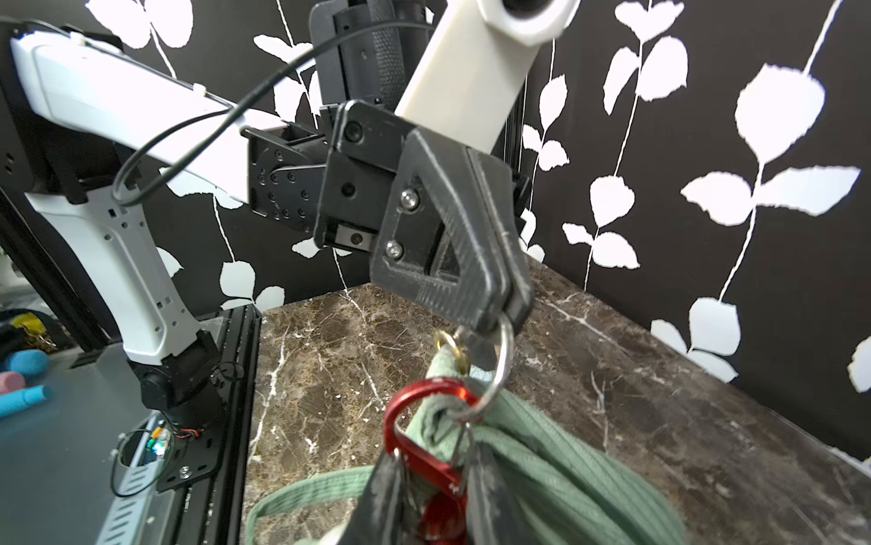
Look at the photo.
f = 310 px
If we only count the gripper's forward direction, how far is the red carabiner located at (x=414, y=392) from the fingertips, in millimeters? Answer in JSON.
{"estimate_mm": 10}
